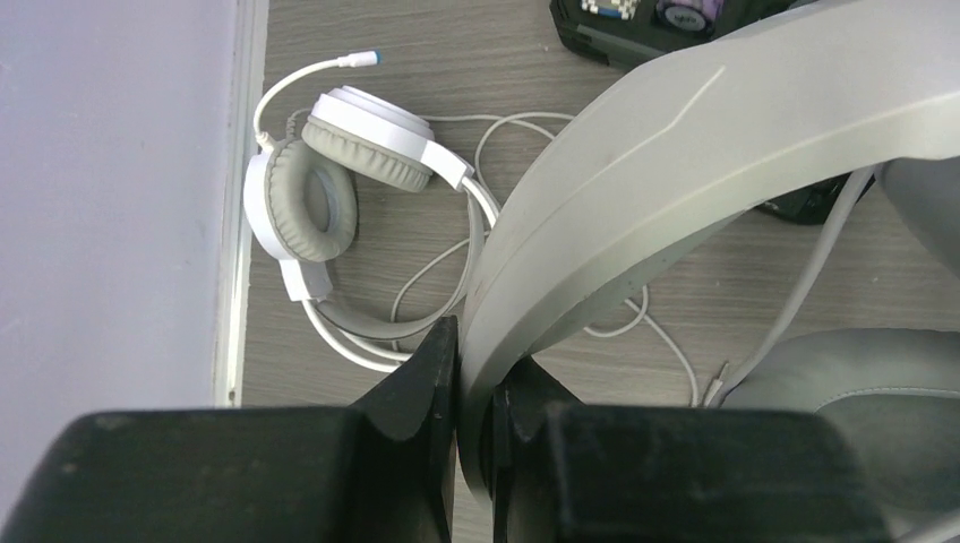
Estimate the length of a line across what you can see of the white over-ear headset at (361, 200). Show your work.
Physical size ≈ 16.2 cm
Edges: (281, 267), (434, 140)
Apparent size = √((434 - 281)² + (267 - 140)²) = 199 px
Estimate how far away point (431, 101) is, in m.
0.424
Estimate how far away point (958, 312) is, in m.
0.310
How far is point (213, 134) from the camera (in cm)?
52.8
